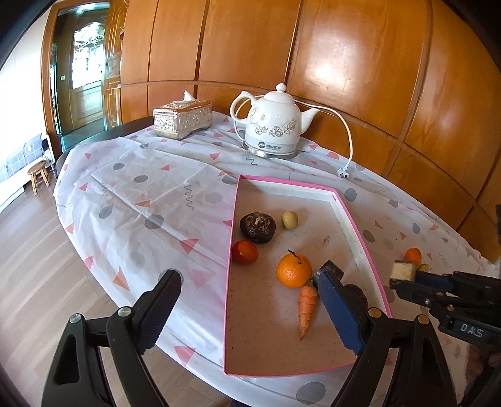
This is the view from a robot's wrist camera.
Query: will need to grip the red tomato, how wide is it
Report lengths in centimeters. Just the number.
Result: 3.1
Query: If I'm looking through this camera, how far away is the white kettle in centimeters? Just the number.
Result: 41.7
Query: Depth-wise, which is further back, the carrot or the gold tissue box?
Result: gold tissue box
Query: Between the red tomato and the pink-rimmed tray, what's closest to the camera?
Result: pink-rimmed tray
